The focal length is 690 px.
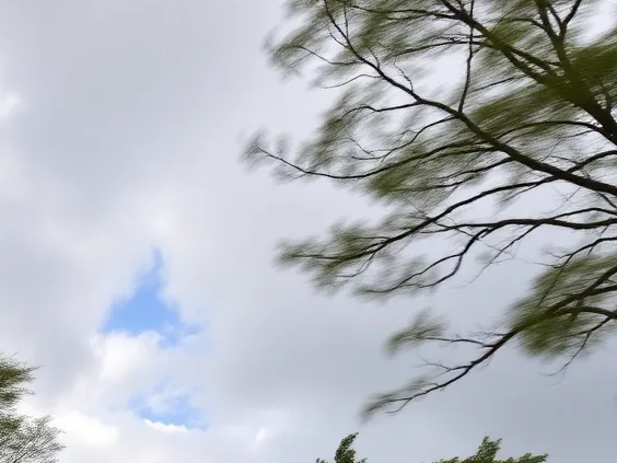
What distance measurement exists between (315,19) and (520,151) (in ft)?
7.69

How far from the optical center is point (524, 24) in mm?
6517

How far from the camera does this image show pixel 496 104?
618 cm

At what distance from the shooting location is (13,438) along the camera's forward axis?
12.8m

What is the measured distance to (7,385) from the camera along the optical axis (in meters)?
13.1

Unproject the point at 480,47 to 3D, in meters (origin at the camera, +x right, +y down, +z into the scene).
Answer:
(1.50, -1.68, 6.57)

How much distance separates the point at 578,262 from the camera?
22.3 ft

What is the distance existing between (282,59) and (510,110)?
8.05 feet

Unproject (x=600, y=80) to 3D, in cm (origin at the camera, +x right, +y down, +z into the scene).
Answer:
(199, -107, 526)

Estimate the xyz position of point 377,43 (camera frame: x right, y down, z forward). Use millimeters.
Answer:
(651, -1885, 7044)

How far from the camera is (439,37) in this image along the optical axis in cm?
699

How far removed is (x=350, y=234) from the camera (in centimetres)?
702

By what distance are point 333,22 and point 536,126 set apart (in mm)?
2190

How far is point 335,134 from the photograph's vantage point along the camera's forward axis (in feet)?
23.7

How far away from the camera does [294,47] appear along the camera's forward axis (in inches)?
288
